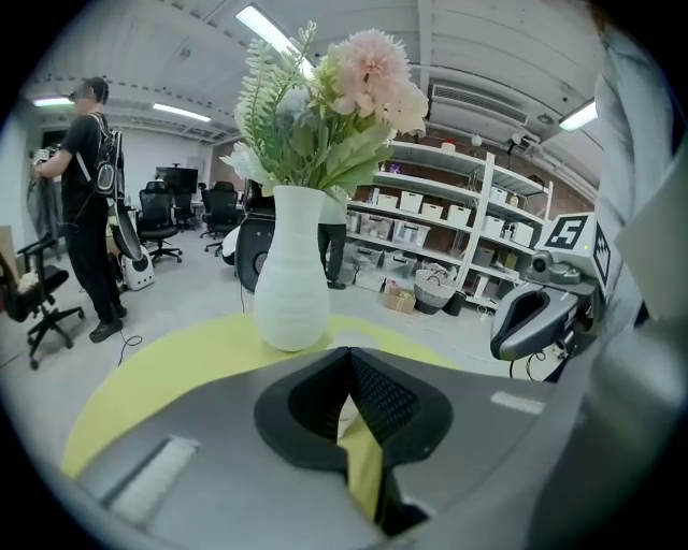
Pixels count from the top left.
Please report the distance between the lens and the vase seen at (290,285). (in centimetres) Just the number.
16
